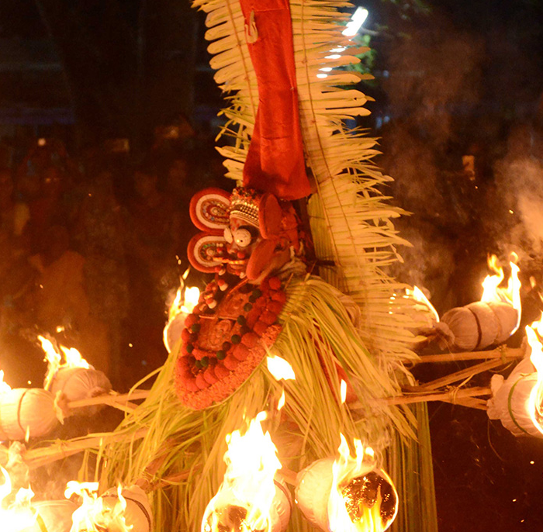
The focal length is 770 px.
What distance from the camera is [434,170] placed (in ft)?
16.5

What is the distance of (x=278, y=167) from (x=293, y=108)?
0.60ft

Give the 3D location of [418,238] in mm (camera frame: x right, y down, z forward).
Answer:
(939, -177, 4946)

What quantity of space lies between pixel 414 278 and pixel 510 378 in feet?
8.56

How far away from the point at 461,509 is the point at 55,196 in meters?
3.40

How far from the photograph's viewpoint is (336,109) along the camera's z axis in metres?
2.34

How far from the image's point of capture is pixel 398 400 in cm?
238

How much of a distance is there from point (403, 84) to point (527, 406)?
18.3ft

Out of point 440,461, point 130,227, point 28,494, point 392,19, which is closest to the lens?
point 28,494

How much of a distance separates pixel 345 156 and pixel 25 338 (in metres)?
3.88

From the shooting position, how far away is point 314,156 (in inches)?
94.7

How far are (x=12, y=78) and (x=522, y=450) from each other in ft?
41.9

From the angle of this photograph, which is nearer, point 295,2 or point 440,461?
point 295,2

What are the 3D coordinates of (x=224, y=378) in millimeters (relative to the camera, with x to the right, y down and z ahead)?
(-142, 340, 2343)

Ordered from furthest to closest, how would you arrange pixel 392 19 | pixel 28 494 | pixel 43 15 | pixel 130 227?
pixel 392 19 > pixel 43 15 > pixel 130 227 > pixel 28 494

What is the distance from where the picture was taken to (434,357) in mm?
2802

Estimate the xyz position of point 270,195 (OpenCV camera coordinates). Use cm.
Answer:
(0, -21, 233)

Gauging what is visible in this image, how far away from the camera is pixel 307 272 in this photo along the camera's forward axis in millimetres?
2477

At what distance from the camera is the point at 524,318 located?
16.7ft

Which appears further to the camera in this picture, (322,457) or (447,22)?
(447,22)

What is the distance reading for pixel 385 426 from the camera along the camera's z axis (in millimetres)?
2443

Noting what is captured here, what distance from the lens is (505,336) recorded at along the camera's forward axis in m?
3.22

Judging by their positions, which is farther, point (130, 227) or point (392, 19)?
point (392, 19)
